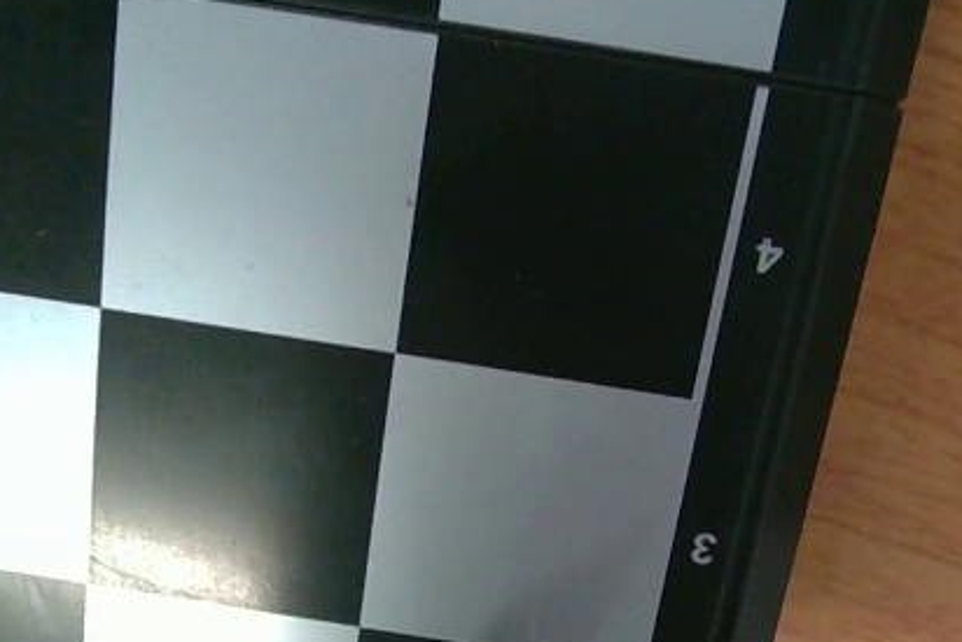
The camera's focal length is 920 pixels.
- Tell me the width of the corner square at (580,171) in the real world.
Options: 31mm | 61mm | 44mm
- 31mm
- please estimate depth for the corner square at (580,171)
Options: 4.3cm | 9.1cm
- 9.1cm
